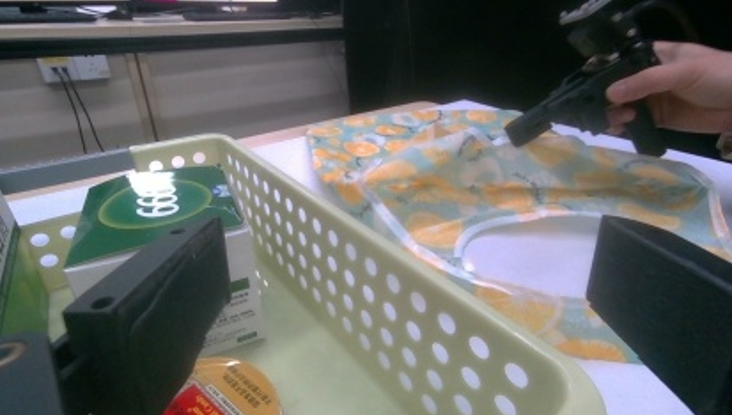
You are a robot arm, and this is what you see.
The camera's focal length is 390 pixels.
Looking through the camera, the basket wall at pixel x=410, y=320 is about 16.3 centimetres away.
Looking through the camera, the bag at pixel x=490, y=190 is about 39.3 centimetres away.
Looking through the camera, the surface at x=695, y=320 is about 6.3 centimetres away.
